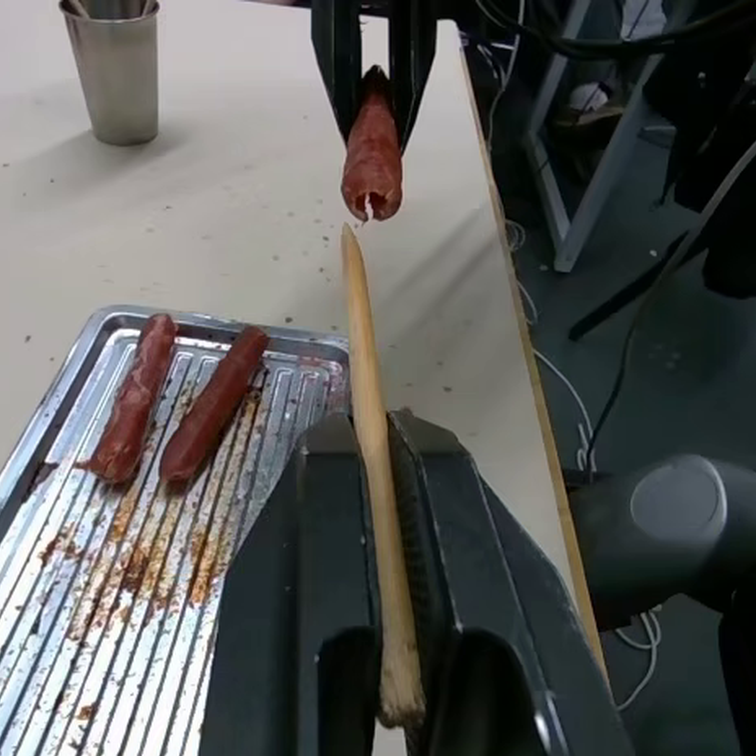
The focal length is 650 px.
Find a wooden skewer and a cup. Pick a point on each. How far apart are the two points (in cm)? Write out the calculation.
Wooden skewer: at (399, 667), depth ≈ 6.5 cm
Cup: at (114, 41), depth ≈ 40.5 cm
Gap in the image plane ≈ 28.8 cm
Depth gap = 40.5 - 6.5 = 34.0 cm
Distance = sqrt(gap in the image plane^2 + depth gap^2) = sqrt(28.8^2 + 34.0^2) = 44.6 cm
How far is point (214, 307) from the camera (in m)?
0.356
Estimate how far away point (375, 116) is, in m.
0.191
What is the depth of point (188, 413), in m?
0.268
